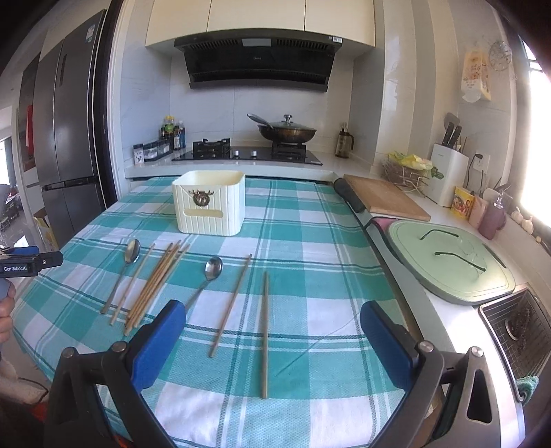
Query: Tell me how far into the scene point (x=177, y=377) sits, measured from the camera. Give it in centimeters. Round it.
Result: I'd say 20 cm.
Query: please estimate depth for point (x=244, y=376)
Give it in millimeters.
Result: 220 mm from the camera.
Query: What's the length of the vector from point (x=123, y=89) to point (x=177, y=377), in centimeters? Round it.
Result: They're about 118 cm apart.
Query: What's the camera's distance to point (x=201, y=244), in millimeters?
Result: 458 mm, roughly.
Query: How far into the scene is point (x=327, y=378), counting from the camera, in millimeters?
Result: Estimated at 219 mm.
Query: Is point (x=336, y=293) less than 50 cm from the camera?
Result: yep
